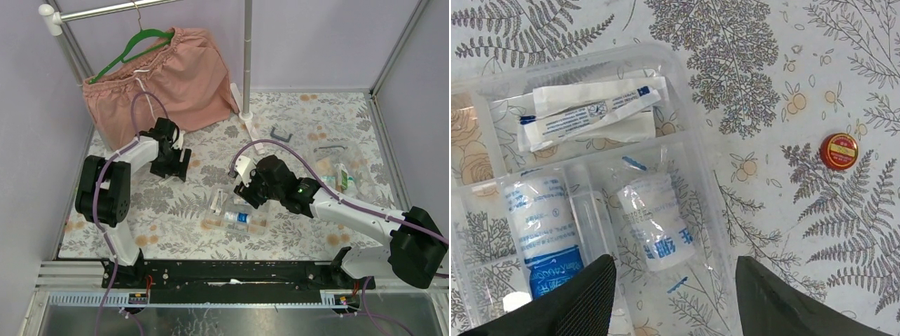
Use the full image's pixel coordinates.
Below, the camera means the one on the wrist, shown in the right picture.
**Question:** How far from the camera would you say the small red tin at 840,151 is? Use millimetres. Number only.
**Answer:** 273

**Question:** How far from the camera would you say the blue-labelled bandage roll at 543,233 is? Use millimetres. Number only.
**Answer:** 215

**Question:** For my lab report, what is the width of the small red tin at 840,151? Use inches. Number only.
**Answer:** 1.1

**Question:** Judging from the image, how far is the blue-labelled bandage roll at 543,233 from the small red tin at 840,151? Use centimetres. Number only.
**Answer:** 20.3

